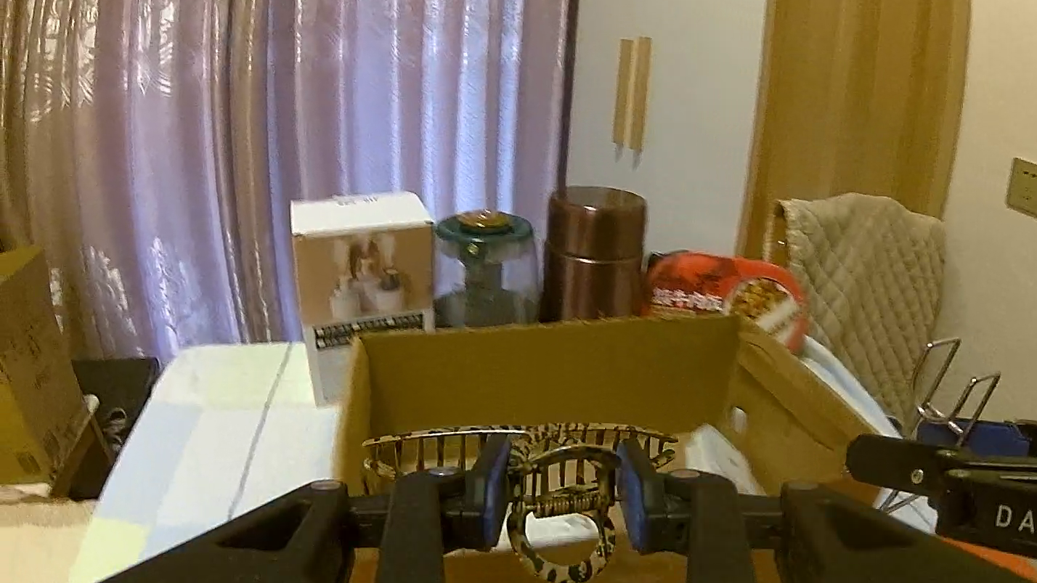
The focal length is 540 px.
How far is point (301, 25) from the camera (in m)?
1.06
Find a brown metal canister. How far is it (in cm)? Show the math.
Pixel: (595, 240)
Edges: (545, 253), (642, 256)
Size in pixels = sqrt((642 - 545)**2 + (256 - 253)**2) = 97 px
True size ~ 10.4 cm
Distance = focal length * true size / size in pixels = 540 * 10.4 / 97 = 57.9 cm
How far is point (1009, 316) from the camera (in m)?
0.72
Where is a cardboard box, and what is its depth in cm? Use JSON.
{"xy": [361, 250], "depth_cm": 45.6}
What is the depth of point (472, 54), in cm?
122.3
